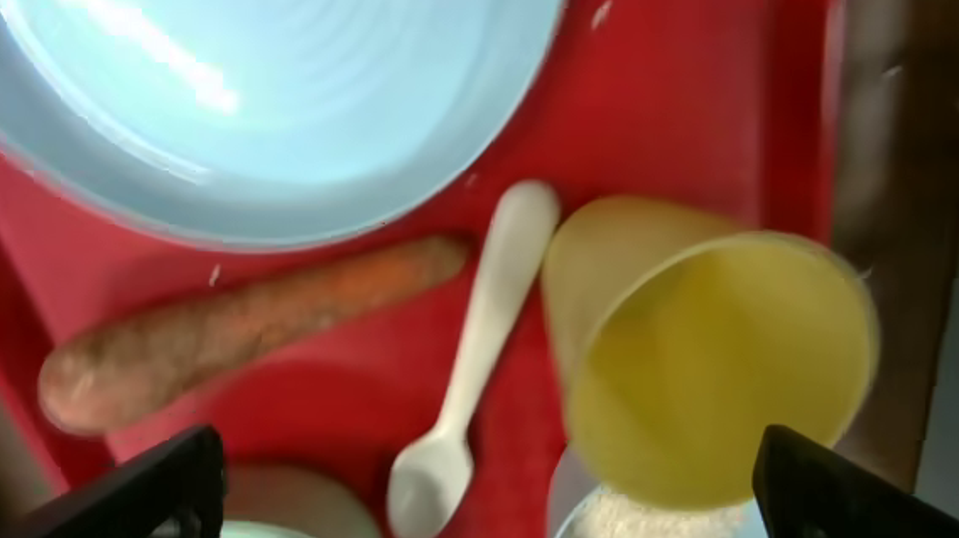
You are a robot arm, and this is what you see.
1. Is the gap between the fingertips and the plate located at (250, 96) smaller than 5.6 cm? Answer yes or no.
No.
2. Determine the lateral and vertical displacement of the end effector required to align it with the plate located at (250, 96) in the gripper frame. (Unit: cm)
7.7 cm left, 4.2 cm up.
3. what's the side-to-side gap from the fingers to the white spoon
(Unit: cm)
2.4 cm left.
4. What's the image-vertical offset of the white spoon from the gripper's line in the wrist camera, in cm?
10.1 cm down.
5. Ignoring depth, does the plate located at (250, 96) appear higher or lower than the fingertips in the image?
Higher.
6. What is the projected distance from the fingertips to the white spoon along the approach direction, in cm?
9.4 cm.
